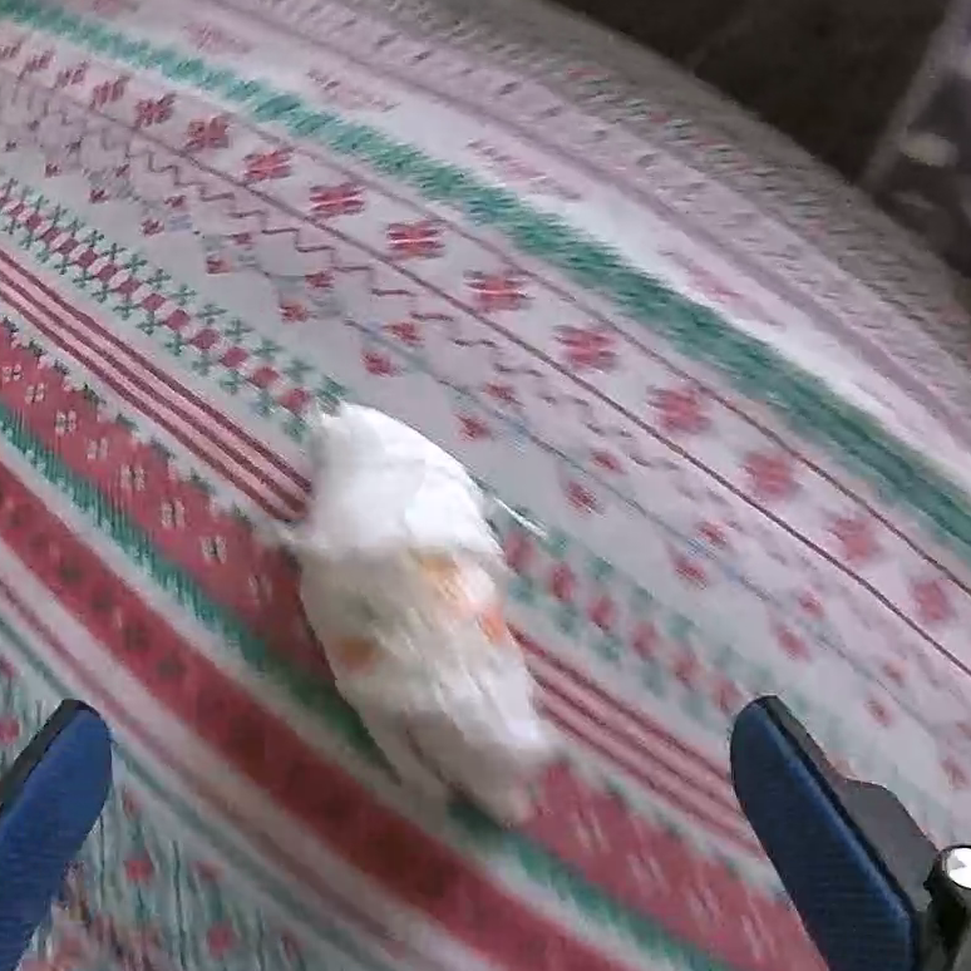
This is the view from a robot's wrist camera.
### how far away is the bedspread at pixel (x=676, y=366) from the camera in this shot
I'd estimate 19 cm.

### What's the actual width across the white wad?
4 cm

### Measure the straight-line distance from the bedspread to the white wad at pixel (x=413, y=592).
10 cm or so.

